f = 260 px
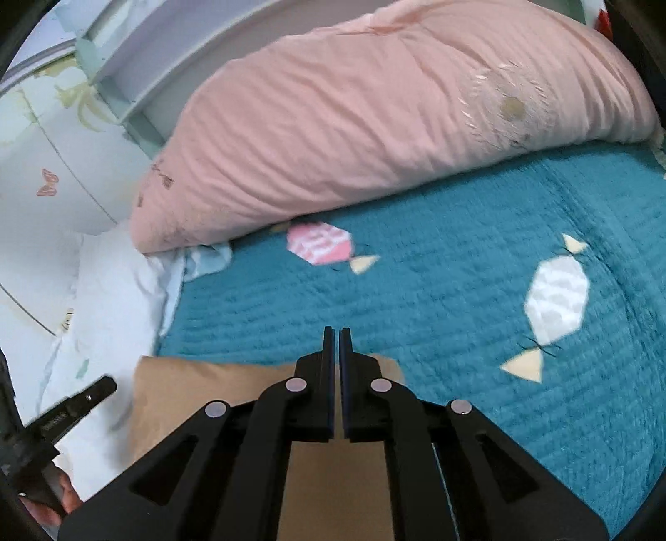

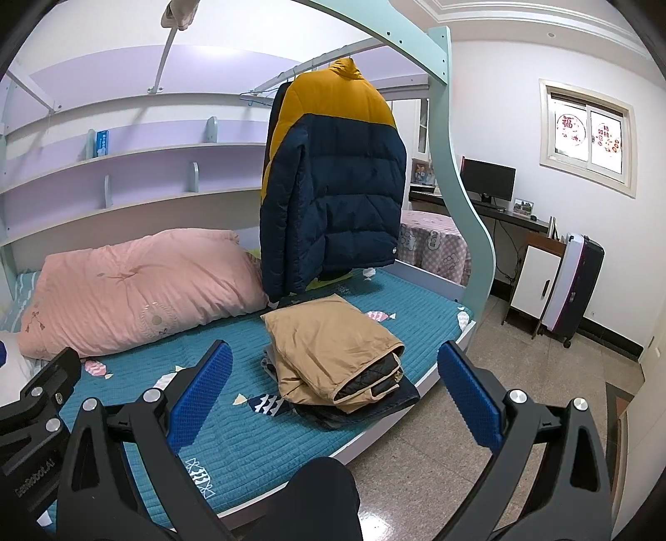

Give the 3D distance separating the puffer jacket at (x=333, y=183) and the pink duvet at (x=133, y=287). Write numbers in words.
Seven hundred twenty-one millimetres.
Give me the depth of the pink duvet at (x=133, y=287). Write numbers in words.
Six hundred fourteen millimetres.
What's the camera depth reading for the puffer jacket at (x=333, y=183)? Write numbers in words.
Seven hundred ninety millimetres.
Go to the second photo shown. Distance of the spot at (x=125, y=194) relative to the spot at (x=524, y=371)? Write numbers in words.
Two thousand three hundred seventy-one millimetres.
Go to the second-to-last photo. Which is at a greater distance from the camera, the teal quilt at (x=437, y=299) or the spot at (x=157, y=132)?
The spot at (x=157, y=132).
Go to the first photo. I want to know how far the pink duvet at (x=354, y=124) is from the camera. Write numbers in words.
Two hundred thirty-four millimetres.
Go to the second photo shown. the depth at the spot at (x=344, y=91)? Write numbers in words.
Six hundred eighty millimetres.
